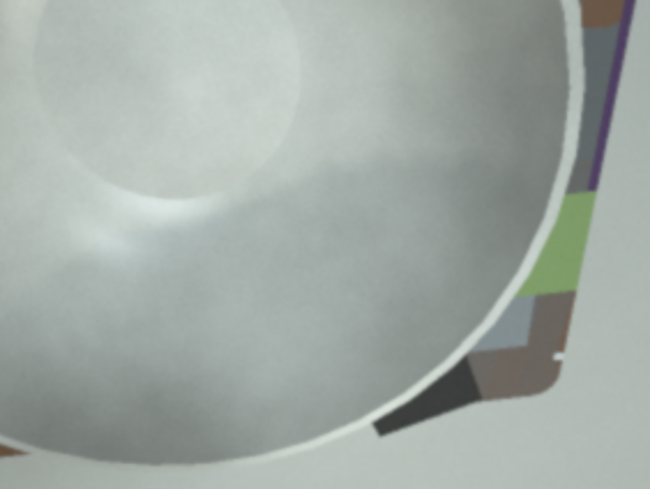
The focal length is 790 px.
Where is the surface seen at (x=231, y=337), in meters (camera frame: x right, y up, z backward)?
(-0.029, -0.029, -0.240)

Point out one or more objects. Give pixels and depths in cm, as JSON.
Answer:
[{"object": "bowl", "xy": [137, 107], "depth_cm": 22.6}]

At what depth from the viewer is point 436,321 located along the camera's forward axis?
214mm

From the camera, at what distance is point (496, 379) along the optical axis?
0.305 m

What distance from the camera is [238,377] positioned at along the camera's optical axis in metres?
0.234

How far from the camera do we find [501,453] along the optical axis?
1.088ft

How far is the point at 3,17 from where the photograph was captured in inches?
8.13

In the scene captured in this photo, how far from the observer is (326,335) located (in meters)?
0.234

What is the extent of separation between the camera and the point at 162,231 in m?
0.244

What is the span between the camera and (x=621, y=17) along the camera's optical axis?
0.777ft

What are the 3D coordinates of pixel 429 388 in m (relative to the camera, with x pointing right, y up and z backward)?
(0.035, -0.049, -0.264)
